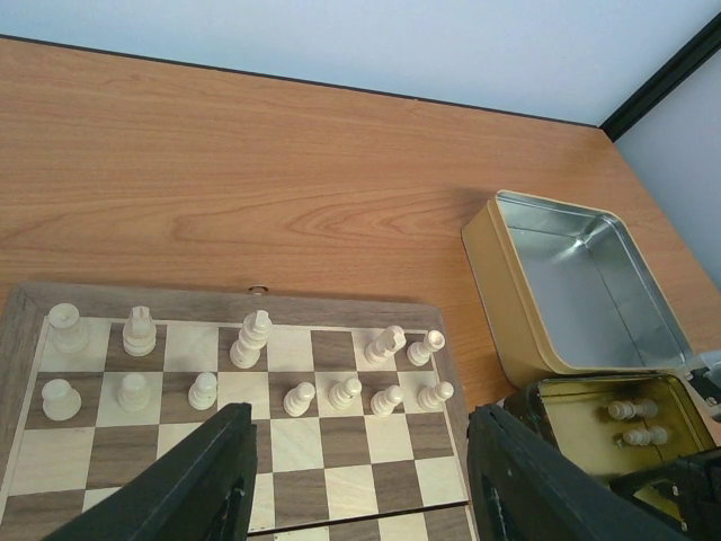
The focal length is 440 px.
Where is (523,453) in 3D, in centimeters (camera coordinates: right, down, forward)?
(2.5, 2.8, 6.7)

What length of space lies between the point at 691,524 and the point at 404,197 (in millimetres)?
336

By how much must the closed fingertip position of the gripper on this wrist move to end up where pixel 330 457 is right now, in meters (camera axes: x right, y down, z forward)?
(-0.017, 0.076, 0.169)

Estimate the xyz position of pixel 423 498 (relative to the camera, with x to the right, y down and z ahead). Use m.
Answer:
(0.041, 0.141, 0.271)

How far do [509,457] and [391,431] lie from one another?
0.231 metres

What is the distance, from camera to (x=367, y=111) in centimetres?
51.0

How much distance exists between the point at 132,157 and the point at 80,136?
4.1 centimetres

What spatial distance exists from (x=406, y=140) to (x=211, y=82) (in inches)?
8.56

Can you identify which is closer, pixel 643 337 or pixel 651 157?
pixel 643 337

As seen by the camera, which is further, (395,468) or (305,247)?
(305,247)

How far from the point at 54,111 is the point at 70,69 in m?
0.055

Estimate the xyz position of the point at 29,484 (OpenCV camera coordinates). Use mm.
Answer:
(-154, 100, 205)

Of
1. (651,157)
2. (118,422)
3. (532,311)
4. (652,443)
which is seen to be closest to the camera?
(118,422)

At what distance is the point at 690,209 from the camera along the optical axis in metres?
0.687

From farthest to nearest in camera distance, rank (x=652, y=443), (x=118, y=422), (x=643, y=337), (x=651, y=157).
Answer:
(x=651, y=157)
(x=643, y=337)
(x=652, y=443)
(x=118, y=422)

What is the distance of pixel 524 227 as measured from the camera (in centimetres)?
48.5

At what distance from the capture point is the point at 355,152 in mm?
462

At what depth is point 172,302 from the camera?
0.278 meters

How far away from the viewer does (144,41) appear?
0.434 metres

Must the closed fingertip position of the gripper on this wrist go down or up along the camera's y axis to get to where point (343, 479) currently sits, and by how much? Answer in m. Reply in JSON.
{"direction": "down", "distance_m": 0.088}

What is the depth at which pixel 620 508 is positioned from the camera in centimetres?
5.3

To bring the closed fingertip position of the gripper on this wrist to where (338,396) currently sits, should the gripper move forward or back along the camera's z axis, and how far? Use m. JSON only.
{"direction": "forward", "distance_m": 0.180}

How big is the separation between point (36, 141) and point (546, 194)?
1.770 feet

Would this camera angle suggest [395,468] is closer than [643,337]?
Yes

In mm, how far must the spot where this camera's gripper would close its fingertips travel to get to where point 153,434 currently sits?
186

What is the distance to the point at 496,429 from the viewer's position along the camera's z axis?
76mm

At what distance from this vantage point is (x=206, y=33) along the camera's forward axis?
444mm
